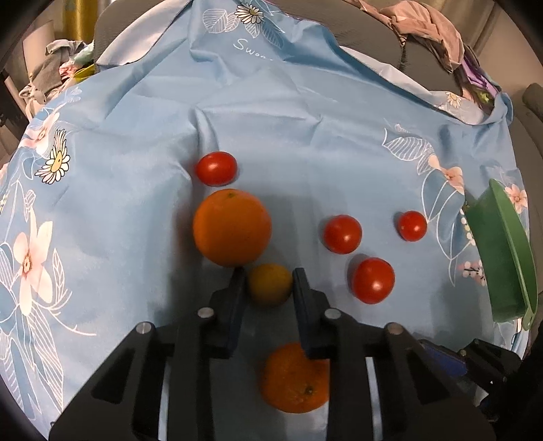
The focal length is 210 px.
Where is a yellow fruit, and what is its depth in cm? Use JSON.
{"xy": [270, 281], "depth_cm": 10.6}
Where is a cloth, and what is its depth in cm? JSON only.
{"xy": [323, 138], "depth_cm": 18.3}
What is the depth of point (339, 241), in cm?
13.3
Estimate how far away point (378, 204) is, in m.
0.178
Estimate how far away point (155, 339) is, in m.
0.061
